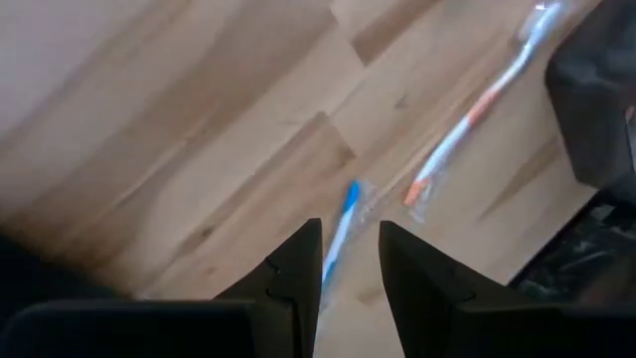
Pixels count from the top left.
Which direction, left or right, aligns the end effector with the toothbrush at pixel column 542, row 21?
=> It's right for the toothbrush at pixel column 542, row 21.
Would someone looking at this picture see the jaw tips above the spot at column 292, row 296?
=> Yes.
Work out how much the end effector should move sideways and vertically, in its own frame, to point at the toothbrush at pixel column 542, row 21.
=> Go 17.1 cm right and 9.0 cm up.
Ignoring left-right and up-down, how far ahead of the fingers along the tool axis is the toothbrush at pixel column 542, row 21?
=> 19.3 cm along the approach axis.
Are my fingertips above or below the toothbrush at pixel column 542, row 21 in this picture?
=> The fingertips appear below the toothbrush at pixel column 542, row 21 in the picture.
